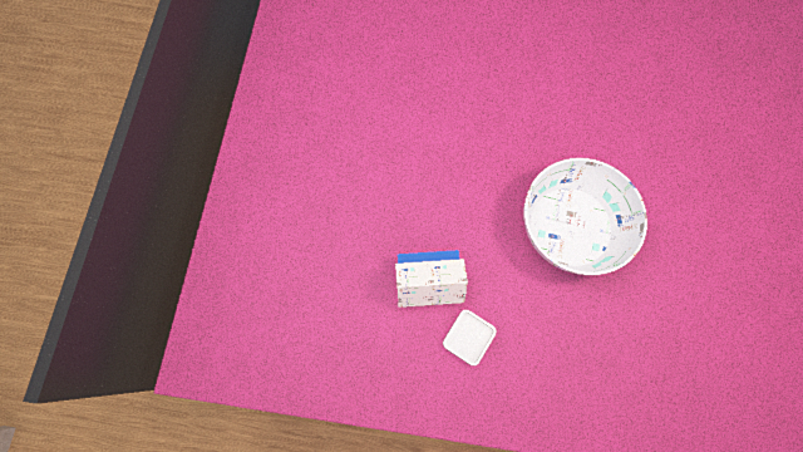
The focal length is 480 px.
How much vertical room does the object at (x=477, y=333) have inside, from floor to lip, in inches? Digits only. 0.3
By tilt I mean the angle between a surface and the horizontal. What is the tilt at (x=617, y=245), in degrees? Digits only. 66
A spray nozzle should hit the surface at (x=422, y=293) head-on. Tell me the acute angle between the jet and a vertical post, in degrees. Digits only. 68
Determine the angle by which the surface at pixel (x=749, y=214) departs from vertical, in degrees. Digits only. 90
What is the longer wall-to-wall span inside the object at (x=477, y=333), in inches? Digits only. 2.8
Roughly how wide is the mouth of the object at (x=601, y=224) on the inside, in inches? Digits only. 8.1
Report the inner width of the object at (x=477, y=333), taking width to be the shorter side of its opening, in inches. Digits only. 2.5
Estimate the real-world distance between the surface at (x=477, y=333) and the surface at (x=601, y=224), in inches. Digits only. 12.5
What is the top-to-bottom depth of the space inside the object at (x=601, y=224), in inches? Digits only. 3.0
